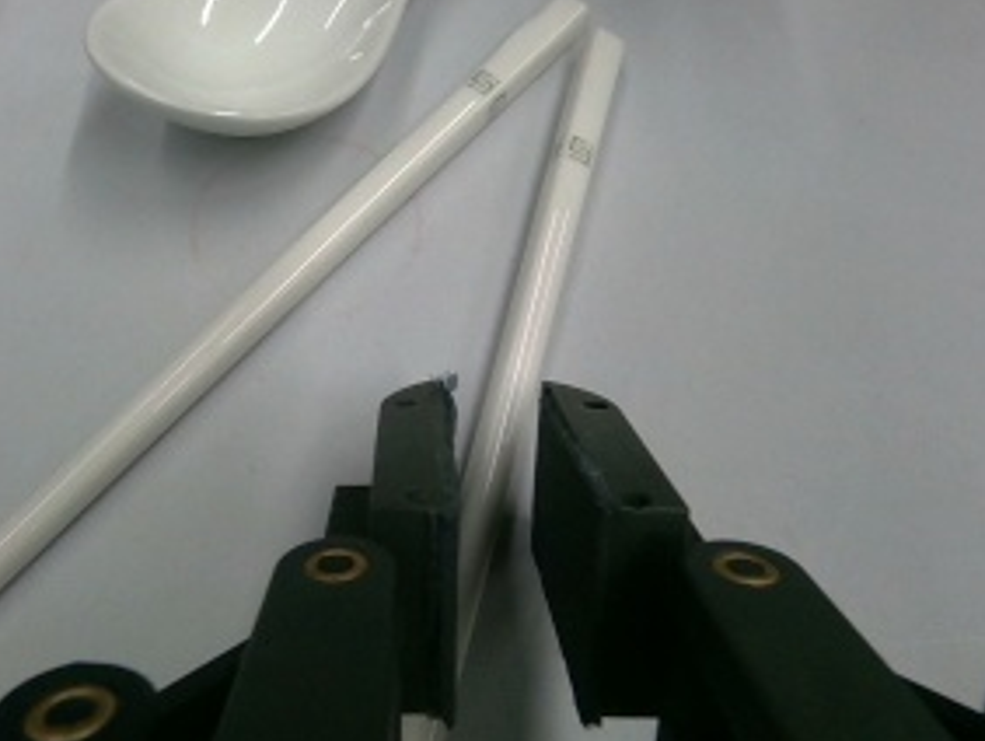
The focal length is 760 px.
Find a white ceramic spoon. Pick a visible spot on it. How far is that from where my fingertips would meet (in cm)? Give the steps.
Where the fingertips would meet: at (490, 449), depth ≈ 11.4 cm
White ceramic spoon: at (242, 54), depth ≈ 13.6 cm
Ahead = object depth − fingertip depth = 13.6 − 11.4 = 2.2 cm
Right of the fingertips ≈ -4.3 cm
Down from the fingertips ≈ -7.0 cm
Total distance = √(ahead² + right² + down²) = √(2.2² + (-4.3)² + (-7.0)²) = 8.5 cm
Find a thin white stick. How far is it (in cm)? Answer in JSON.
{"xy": [536, 43], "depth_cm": 15.3}
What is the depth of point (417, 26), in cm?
15.4
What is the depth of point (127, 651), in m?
0.102
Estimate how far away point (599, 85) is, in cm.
14.9
